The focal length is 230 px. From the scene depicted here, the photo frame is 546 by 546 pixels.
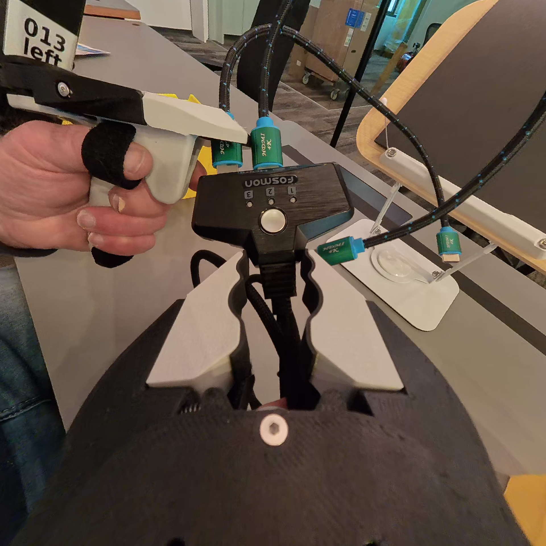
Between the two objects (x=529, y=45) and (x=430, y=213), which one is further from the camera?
(x=529, y=45)

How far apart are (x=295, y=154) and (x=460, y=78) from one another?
0.396 m

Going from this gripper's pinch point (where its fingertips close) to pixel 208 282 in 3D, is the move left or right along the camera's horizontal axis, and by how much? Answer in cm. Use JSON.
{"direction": "left", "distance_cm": 2.9}

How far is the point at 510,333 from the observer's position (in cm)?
38.8

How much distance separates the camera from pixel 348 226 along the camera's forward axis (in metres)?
0.481

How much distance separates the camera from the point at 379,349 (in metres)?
0.072

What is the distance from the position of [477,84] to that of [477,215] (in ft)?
0.557

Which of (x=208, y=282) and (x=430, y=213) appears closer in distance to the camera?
(x=208, y=282)

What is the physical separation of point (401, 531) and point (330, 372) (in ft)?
0.107

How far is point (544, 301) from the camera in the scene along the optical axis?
1.491 feet

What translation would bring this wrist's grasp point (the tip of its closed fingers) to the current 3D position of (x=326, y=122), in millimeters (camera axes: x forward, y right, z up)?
(2607, 645, 1802)

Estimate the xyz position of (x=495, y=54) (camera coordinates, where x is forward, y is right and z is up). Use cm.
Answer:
(28.0, 27.2, 26.7)

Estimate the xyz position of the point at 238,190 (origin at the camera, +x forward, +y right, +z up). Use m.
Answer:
(0.134, -0.020, 0.048)

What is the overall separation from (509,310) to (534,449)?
231mm

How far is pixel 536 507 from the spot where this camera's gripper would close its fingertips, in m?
0.336

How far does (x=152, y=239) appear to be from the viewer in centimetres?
19.3

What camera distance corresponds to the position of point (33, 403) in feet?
0.816

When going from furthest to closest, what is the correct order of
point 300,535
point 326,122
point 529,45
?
point 326,122 → point 529,45 → point 300,535

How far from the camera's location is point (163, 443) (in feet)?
0.155

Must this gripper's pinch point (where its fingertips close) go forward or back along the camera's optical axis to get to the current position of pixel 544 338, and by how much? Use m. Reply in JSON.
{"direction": "forward", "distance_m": 0.242}

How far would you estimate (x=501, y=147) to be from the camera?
264 mm

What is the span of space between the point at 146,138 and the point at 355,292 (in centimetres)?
14.3

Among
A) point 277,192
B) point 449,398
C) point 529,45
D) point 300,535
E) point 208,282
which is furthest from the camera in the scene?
point 529,45

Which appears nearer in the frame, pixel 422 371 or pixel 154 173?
pixel 422 371

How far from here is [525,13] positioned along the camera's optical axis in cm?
27.7

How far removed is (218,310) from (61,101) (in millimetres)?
136

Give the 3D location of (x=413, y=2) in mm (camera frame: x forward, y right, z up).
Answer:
(4109, 2527, 4848)
